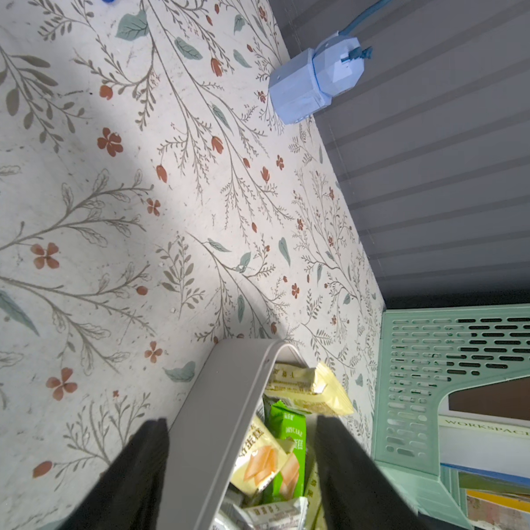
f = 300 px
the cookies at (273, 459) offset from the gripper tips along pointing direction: 0.072 metres
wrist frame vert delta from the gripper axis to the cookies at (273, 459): 0.130 metres down
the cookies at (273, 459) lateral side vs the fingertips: right
